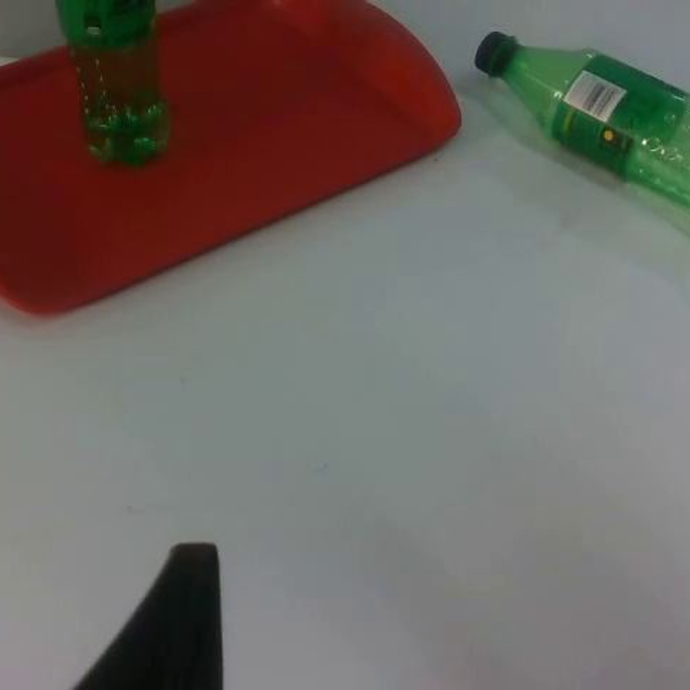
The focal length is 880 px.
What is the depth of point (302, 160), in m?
0.615
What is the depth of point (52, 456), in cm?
46.4
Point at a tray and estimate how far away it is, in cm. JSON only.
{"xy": [253, 158], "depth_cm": 61.7}
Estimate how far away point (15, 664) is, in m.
0.393
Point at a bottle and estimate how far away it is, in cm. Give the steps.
Location: (112, 85)
Edges: (78, 85), (158, 76)
Size in the image = √((158 − 78)² + (85 − 76)²) = 81 px
Real size ≈ 5.2 cm
Depth = focal length × real size ÷ size in the image = 880 × 5.2 ÷ 81 = 56.5 cm
